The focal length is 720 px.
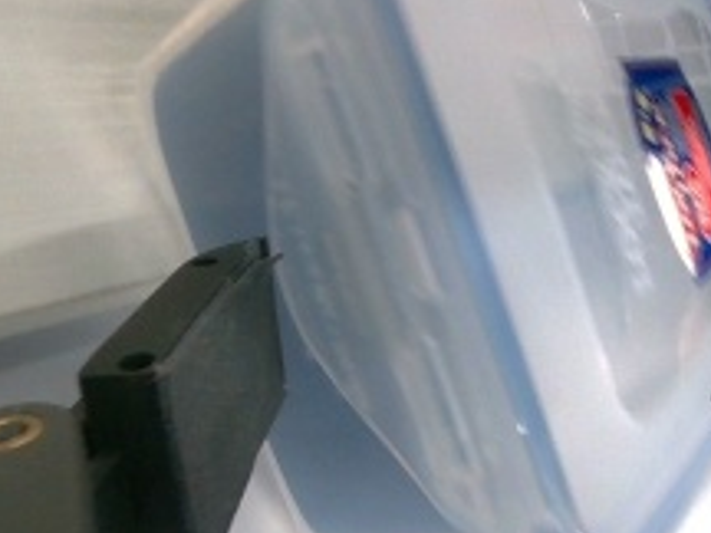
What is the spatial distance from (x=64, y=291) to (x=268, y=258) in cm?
5.8

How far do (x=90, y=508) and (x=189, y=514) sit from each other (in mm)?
15

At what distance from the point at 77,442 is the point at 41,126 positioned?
103mm

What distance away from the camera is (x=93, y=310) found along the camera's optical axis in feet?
0.476

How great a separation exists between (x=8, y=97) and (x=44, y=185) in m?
0.021

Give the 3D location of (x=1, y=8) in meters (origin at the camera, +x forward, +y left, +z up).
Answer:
(0.168, 0.075, 0.055)

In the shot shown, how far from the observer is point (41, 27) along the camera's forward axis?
172mm

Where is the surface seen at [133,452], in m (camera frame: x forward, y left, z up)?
(0.076, 0.023, -0.019)

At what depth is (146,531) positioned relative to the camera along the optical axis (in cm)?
7.9

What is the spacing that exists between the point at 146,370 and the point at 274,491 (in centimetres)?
8.3

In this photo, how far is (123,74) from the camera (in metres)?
0.180

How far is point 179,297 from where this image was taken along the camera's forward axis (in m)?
0.089

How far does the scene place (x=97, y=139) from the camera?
0.164 meters

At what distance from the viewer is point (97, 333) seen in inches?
5.66

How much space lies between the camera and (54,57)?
169 millimetres

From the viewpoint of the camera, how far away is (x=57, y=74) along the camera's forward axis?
16.8 centimetres

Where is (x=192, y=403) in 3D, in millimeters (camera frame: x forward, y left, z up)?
(79, 17, -15)
